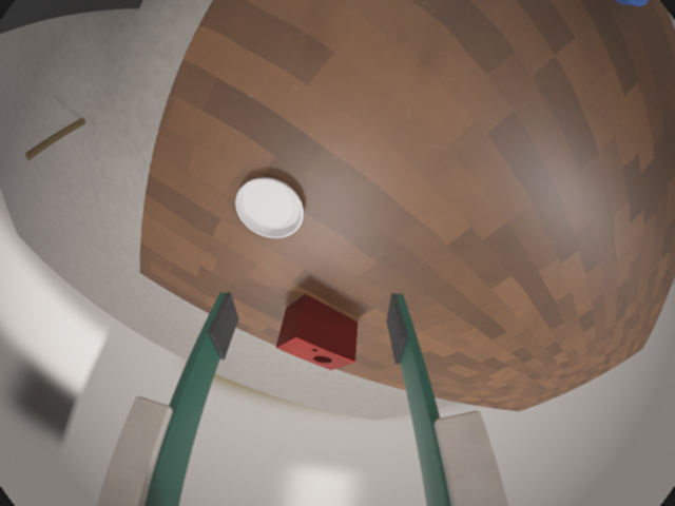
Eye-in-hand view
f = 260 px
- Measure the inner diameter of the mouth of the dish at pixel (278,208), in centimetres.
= 6.2
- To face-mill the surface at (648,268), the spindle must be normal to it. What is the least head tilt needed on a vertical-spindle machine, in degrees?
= 0
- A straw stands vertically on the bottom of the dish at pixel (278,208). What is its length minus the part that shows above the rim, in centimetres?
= 0.8
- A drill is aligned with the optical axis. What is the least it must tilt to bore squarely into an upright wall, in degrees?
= 46
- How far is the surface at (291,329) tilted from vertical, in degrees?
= 0
